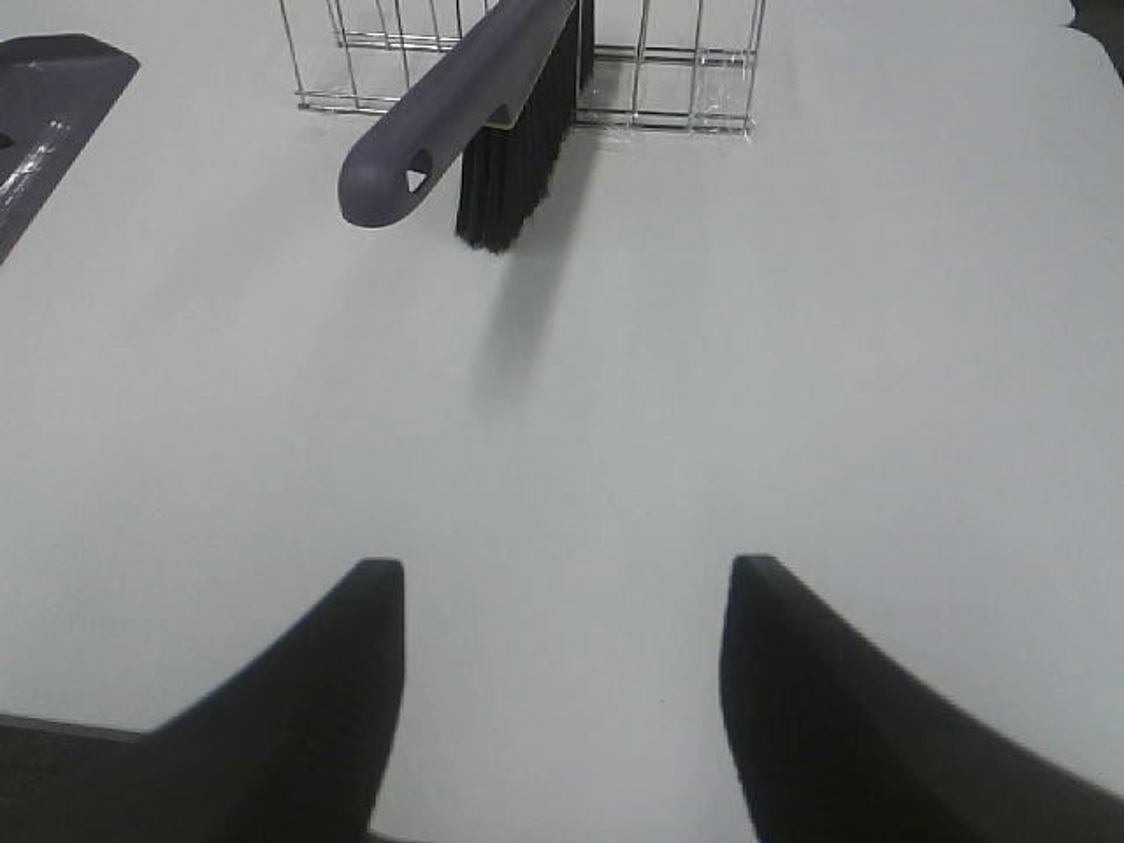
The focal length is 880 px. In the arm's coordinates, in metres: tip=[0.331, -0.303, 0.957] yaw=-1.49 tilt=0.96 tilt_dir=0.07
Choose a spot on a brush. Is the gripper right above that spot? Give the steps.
Brush: pixel (466, 106)
Spot straight below the gripper: below the image
Offset right in the image ≈ -0.034 m
Offset up in the image ≈ 0.266 m
Image right, in the arm's axes = (cos(yaw), sin(yaw)) = (cos(-1.49), sin(-1.49)) = (0.081, -0.997)
Image up, in the arm's axes = (-sin(yaw), cos(yaw)) = (0.997, 0.081)
Move = offset right * image right + offset up * image up = -0.034 * (0.081, -0.997) + 0.266 * (0.997, 0.081) = (0.262, 0.055) m
Goal = tip + move = (0.331, -0.303) + (0.262, 0.055) = (0.593, -0.248) m
Distance to move = sqrt(0.262^2 + 0.055^2) = 0.268 m
Lined up (within 0.02 m)? 0.268 >= 0.02, so no
